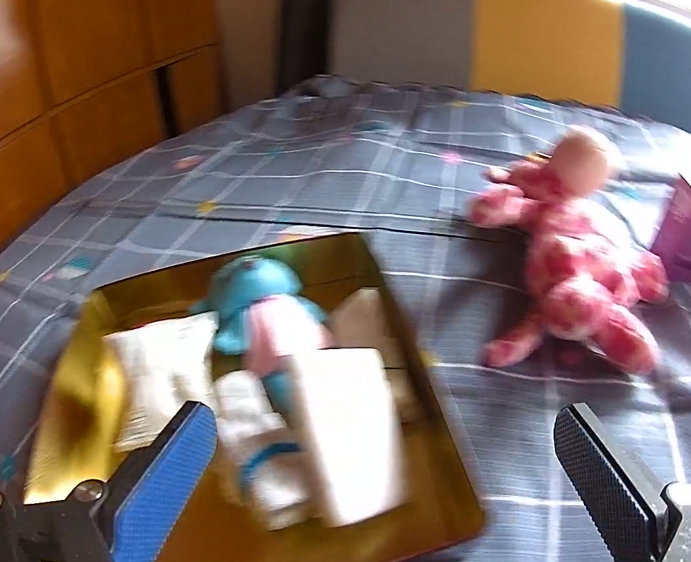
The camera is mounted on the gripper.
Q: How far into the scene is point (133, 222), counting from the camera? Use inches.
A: Estimated at 20.9 in.
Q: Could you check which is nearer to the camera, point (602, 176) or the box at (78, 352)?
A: The box at (78, 352) is nearer.
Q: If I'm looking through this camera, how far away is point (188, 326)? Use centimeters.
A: Point (188, 326) sits about 28.1 cm away.
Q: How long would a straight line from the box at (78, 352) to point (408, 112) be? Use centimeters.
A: The distance is about 70.0 cm.
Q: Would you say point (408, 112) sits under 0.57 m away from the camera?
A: no
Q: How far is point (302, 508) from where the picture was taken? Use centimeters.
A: Somewhere near 19.1 cm.
